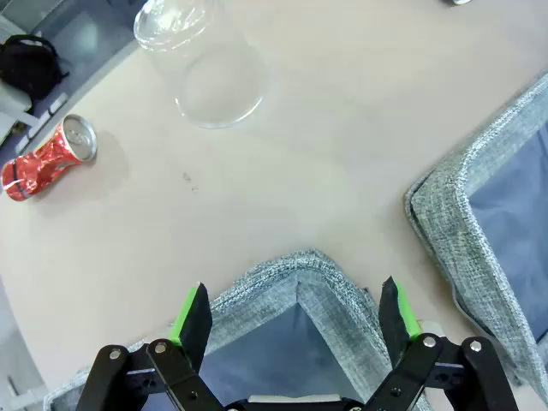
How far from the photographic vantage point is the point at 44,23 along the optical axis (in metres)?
1.48

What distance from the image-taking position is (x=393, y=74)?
0.797 feet

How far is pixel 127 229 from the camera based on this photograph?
0.873 ft

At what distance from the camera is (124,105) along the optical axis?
282 millimetres

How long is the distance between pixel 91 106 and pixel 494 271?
1.276 ft

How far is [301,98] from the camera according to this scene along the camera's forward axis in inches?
9.97

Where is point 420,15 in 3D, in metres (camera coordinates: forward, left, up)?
(0.244, -0.143, 0.196)

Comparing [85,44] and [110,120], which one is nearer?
[110,120]

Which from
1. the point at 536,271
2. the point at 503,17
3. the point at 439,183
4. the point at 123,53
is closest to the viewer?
the point at 439,183

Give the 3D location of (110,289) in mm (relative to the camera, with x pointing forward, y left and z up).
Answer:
(263, 160, -75)

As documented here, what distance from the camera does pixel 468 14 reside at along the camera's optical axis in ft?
0.77

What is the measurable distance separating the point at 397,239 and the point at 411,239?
1.1 cm

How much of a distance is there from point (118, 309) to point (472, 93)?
1.264 feet

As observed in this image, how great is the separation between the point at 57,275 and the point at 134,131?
0.588 ft

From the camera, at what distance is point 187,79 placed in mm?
273

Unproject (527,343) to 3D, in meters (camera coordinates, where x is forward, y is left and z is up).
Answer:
(0.126, -0.144, -0.077)

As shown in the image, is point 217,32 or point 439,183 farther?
point 217,32

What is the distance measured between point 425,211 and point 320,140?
10.3 cm

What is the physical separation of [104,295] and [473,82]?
40.4cm

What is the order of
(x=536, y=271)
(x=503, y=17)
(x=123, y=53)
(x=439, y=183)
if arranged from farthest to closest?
(x=123, y=53)
(x=503, y=17)
(x=536, y=271)
(x=439, y=183)

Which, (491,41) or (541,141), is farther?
(491,41)

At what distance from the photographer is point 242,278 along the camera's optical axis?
24.4cm

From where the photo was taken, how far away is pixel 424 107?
0.24 metres
